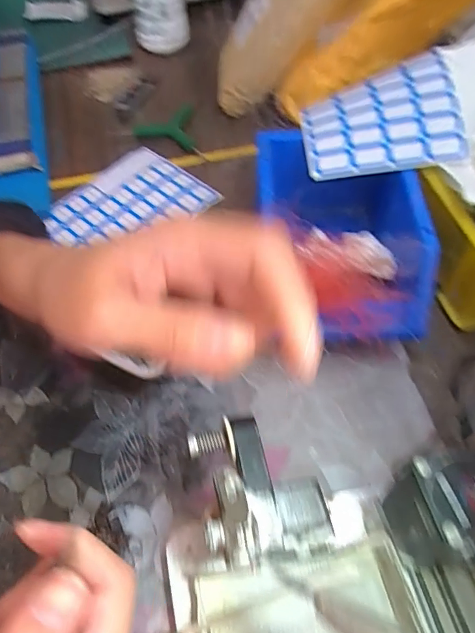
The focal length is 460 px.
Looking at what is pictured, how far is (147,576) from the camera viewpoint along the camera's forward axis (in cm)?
27.1

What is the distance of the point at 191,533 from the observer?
0.27 meters

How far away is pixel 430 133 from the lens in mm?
407

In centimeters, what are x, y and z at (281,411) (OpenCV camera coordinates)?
(3.2, 7.5, 34.4)

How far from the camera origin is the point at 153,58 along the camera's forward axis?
0.67 meters

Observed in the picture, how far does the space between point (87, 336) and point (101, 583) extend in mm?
97

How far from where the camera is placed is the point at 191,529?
27.2 cm

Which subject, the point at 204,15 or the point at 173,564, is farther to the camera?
the point at 204,15

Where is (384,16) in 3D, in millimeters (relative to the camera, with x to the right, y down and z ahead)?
(135, -277, 497)

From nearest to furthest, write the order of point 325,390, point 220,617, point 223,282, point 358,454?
point 223,282, point 220,617, point 358,454, point 325,390

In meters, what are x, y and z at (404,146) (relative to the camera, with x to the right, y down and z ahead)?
(0.129, -0.128, 0.399)

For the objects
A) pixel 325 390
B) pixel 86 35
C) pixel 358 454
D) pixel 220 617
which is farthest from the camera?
pixel 86 35

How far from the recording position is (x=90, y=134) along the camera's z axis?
56.3 centimetres

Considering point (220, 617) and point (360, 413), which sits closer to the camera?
point (220, 617)

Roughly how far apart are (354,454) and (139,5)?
60.5 cm

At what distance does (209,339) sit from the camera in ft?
0.58

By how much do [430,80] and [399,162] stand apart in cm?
8.7

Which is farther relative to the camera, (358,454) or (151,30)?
(151,30)

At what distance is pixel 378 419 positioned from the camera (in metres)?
0.34

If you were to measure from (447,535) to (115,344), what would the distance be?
0.17m

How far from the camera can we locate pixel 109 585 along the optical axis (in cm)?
15.9

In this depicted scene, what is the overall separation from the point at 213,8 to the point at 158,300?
670 mm

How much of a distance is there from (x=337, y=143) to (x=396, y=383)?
0.662 feet
